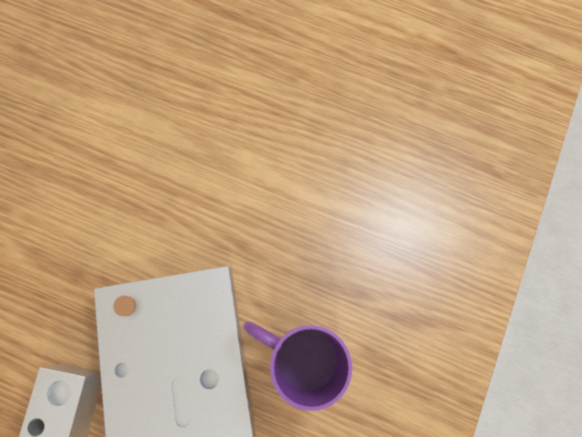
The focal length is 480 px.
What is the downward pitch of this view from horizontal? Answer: About 77°.
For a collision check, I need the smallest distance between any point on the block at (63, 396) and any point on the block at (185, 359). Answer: About 7 millimetres.
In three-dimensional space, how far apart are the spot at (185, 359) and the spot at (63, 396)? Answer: About 118 millimetres.
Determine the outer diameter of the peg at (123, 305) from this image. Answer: About 20 millimetres.
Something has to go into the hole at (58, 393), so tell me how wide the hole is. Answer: About 22 millimetres.
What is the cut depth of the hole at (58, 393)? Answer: About 8 millimetres.
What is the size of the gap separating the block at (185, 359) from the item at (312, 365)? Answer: About 14 millimetres.
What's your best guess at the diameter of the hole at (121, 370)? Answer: About 14 millimetres.
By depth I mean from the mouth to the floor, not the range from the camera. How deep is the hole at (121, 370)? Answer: About 9 millimetres.
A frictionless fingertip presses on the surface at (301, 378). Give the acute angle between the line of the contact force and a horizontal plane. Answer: About 90°.
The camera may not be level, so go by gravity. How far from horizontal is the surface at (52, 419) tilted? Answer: About 0°.
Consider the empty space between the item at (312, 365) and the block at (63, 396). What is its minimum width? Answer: About 155 millimetres.
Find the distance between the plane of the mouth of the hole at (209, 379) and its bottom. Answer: About 17 millimetres.
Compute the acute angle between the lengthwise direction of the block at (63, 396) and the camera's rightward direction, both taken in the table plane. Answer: About 79°.
